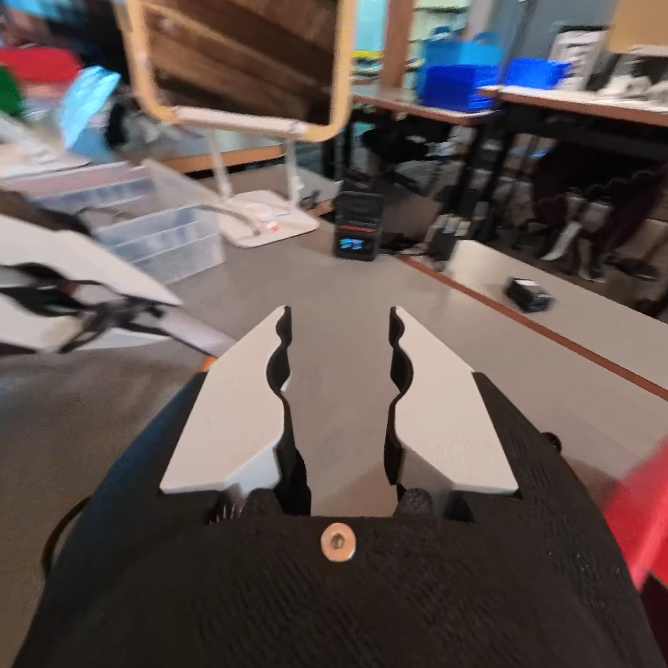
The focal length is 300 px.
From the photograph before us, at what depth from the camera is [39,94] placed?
113.8 cm

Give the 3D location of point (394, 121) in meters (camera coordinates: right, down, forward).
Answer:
(0.372, -1.294, 1.818)

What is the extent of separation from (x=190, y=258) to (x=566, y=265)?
7.789 feet

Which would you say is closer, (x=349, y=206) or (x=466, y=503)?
(x=466, y=503)

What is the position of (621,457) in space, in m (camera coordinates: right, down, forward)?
(0.274, 0.118, 0.277)

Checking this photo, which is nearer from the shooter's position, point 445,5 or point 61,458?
point 61,458

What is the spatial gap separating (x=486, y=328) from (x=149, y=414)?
0.406m

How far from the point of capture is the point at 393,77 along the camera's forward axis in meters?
2.391

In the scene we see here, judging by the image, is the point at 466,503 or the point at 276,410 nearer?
the point at 466,503

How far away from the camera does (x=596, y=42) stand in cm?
165.2

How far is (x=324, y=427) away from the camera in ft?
0.936

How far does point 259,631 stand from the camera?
0.041m

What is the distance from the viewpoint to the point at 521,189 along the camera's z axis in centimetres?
305.2

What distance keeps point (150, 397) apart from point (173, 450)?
10.68 inches

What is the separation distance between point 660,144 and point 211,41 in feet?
4.846

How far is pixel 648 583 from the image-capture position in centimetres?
14.1

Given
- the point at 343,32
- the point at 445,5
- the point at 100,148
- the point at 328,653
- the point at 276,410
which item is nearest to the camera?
the point at 328,653

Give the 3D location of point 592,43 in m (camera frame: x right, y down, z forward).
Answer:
(1.466, -1.641, 1.660)

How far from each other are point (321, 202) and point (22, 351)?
62.2cm

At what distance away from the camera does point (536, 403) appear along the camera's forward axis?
317mm

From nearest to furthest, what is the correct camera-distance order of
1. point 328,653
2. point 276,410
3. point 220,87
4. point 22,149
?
point 328,653, point 276,410, point 220,87, point 22,149

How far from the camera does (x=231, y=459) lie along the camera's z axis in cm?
6.8

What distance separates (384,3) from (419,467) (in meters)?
4.828
